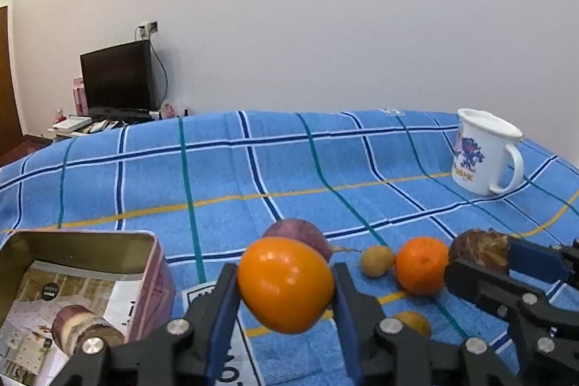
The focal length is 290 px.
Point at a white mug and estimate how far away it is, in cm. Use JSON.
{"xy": [487, 140], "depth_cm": 29.2}
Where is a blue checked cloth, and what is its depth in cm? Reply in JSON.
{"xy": [207, 183], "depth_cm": 31.4}
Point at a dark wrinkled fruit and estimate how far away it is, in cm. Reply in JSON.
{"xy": [482, 247], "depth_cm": 12.0}
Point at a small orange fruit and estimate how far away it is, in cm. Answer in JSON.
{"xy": [286, 284], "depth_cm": 9.6}
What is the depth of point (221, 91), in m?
1.481
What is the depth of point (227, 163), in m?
0.330
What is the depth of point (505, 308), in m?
0.087
